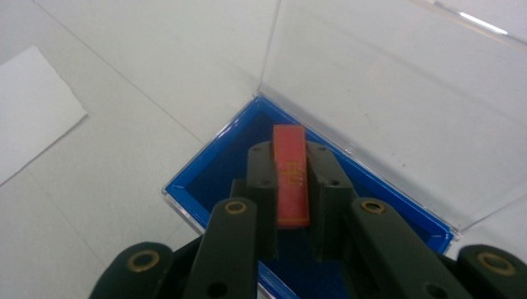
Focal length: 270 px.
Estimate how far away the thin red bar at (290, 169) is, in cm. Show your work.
Physical size ≈ 3.6 cm
Endpoints: (288, 125), (293, 227)
Size in pixels = √((293 − 288)² + (227 − 125)²) = 102 px
Depth = focal length × physical size / size in pixels = 270 × 3.6 / 102 = 9.5 cm
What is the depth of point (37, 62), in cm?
22.1
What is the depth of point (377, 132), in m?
0.18
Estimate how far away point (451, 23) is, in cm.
21.0
